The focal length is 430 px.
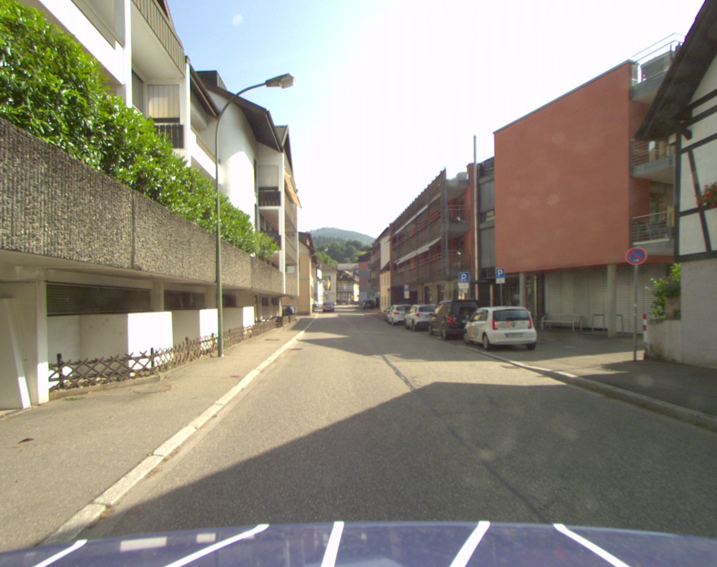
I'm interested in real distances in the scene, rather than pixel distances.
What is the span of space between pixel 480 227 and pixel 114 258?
2504 centimetres

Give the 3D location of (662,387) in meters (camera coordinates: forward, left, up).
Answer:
(8.29, -5.71, -1.99)

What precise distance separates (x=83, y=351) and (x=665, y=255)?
61.6ft

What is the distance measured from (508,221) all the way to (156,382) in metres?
19.2

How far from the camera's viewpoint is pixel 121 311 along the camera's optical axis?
1007 cm

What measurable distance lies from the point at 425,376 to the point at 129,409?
19.6ft

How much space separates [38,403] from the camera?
6.70 metres

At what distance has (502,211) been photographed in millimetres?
23036

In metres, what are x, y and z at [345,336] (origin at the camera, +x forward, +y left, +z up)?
(21.62, 0.75, -2.71)

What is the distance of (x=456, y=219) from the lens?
32.3 m

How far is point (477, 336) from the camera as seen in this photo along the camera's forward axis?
15.3 metres

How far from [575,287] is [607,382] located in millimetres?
14587

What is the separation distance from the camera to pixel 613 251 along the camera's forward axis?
57.0ft

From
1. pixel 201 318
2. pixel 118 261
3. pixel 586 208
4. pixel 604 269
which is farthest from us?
pixel 604 269

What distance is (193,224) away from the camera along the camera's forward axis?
1032 cm

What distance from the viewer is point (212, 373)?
9718 millimetres

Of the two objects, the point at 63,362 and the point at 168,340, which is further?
the point at 168,340

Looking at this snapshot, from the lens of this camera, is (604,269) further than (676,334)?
Yes

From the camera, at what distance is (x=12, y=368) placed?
6.52 m

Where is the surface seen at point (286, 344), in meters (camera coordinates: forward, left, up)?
(16.71, 2.91, -2.43)

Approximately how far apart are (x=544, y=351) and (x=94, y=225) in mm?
13823

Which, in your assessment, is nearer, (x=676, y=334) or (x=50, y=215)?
(x=50, y=215)

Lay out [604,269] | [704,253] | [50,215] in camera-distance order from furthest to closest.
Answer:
[604,269] > [704,253] > [50,215]
